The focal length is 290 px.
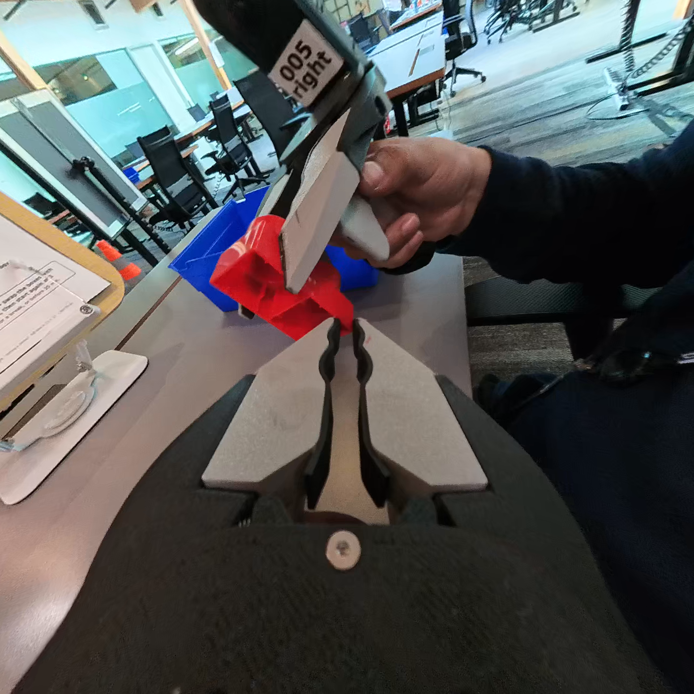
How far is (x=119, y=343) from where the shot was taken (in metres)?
0.54

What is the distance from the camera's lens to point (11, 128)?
65.2 centimetres

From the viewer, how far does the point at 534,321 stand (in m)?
0.36

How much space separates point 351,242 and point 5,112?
1032mm

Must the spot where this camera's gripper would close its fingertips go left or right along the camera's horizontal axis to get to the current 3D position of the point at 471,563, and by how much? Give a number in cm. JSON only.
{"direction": "right", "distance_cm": 2.1}

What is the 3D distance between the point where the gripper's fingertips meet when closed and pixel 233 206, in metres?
0.50

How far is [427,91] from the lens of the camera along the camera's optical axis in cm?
160.5

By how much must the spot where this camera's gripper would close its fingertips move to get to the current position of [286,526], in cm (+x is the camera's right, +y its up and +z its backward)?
(-1.1, -4.7, 10.0)

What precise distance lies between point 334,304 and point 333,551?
107 millimetres

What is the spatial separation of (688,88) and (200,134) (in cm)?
417.2

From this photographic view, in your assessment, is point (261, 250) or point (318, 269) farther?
point (318, 269)

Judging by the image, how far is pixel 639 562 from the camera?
0.527 feet

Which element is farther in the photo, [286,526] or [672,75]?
[672,75]

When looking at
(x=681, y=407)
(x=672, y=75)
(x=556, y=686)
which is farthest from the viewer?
(x=672, y=75)

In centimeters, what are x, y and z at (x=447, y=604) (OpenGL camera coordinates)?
(1.5, -3.9, -4.4)

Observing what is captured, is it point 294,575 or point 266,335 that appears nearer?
point 294,575

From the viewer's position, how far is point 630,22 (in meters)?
2.22

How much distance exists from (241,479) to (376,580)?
3.4cm

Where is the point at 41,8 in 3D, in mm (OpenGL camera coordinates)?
(-4788, 5304, -4567)

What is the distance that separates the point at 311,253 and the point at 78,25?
27.756 ft

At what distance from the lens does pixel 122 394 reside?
42.6 centimetres

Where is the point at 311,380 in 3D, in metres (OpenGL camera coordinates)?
(-0.011, -0.011, -0.093)

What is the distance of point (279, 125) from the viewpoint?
81.62 inches

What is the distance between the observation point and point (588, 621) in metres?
0.04

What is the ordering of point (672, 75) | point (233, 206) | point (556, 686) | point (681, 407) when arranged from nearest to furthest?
1. point (556, 686)
2. point (681, 407)
3. point (233, 206)
4. point (672, 75)

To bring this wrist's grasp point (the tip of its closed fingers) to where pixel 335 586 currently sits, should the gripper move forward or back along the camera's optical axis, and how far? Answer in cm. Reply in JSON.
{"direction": "back", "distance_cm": 10.7}

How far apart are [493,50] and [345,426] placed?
6504mm
